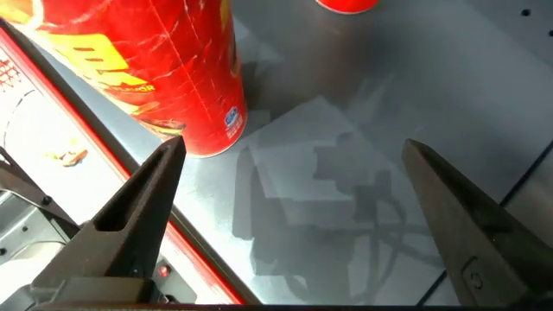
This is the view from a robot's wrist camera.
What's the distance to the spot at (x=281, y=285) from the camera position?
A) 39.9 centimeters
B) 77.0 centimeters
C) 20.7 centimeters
C
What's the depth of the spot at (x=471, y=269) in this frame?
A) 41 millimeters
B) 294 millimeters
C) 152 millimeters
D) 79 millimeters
D
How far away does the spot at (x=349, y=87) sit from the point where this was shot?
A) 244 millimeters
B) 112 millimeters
A
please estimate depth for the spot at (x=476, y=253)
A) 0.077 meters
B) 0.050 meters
A
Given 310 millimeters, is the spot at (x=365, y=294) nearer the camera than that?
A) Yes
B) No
A
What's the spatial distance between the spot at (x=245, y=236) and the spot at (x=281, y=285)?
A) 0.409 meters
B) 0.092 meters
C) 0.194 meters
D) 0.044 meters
D
